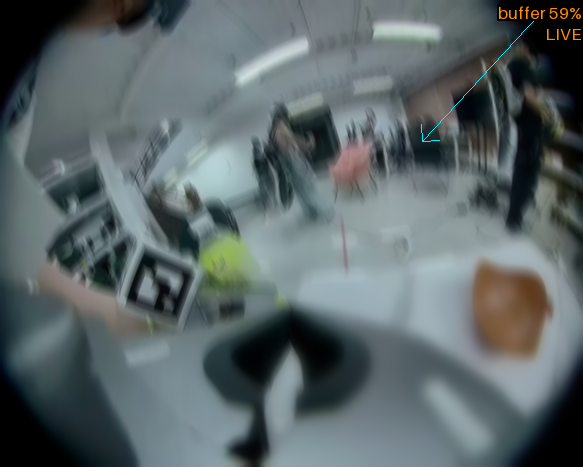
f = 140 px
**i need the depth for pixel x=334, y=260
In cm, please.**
112.0

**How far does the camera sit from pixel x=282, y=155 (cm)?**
150.8

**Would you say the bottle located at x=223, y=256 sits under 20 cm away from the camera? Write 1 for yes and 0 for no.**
1

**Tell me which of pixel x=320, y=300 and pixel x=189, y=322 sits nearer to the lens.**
pixel x=189, y=322

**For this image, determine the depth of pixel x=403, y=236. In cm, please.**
101.7

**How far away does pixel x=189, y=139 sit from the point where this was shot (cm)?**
309.5

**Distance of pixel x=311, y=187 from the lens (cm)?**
169.9

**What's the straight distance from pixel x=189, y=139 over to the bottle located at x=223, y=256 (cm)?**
520.5

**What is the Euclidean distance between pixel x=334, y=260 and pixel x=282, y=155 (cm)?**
132.6

